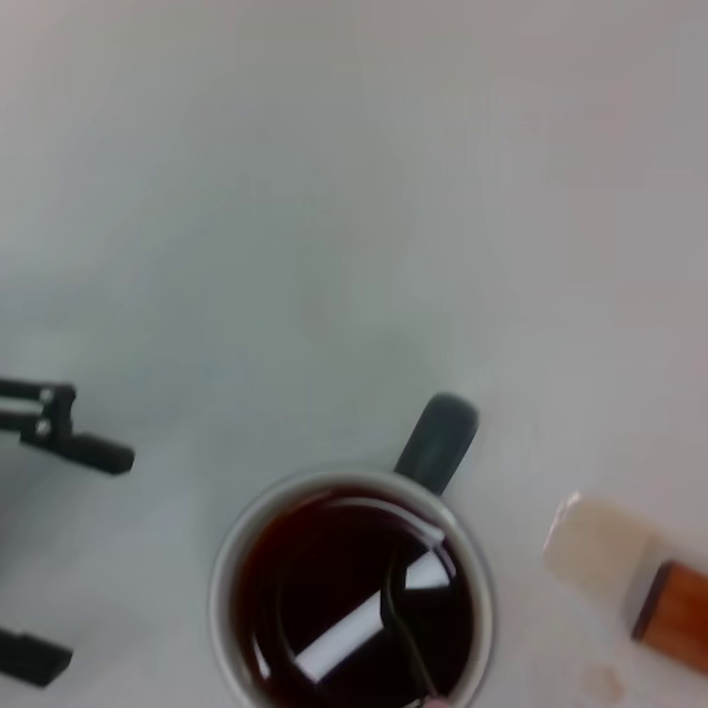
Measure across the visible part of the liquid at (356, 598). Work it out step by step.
Actual size ≈ 8.3 cm
Opposite edges: (235, 598), (469, 598)
Size in the image = 469 - 235 = 234 px
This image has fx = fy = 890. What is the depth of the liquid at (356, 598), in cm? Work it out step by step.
Depth = focal length × actual size / size in the image = 890 × 8.3 / 234 = 31.6 cm
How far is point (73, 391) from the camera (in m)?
0.266
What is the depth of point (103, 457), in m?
0.260
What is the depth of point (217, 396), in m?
0.359
